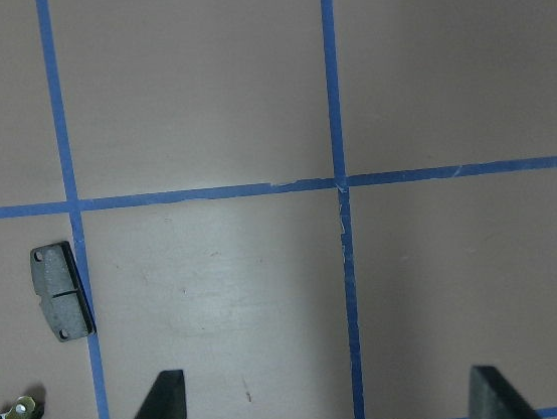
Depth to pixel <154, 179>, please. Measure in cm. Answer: 42.4 cm.
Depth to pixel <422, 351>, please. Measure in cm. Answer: 44.9 cm.
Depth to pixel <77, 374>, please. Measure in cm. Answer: 45.9 cm.
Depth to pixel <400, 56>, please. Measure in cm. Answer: 39.8 cm.
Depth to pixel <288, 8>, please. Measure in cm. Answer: 39.6 cm.
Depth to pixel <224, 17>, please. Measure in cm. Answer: 39.8 cm.
